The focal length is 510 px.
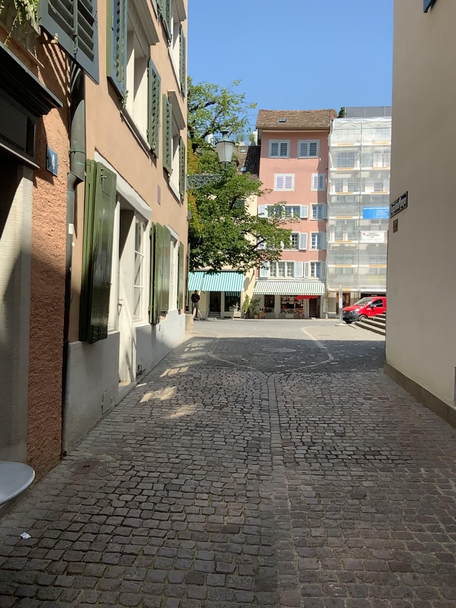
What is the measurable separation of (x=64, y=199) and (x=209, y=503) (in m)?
2.33

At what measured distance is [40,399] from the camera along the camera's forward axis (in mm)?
3457

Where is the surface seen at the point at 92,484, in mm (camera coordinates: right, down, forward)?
(-910, 1216, 3393)

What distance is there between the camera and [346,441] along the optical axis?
4383mm

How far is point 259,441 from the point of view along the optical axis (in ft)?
14.3

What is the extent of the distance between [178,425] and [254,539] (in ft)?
6.96

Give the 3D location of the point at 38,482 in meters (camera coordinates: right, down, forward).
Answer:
(-1.27, 1.20, 3.38)

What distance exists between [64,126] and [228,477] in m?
2.78

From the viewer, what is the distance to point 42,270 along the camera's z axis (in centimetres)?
343

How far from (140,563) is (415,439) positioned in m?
2.85

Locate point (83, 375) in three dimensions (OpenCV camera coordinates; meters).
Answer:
(-1.29, 0.65, 4.50)

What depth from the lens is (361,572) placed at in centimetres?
246

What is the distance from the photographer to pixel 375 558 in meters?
2.58

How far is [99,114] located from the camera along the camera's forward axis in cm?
497

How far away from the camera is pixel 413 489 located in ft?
11.2

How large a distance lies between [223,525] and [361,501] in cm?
93

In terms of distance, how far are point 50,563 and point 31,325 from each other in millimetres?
1425

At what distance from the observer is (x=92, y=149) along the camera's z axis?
15.2ft
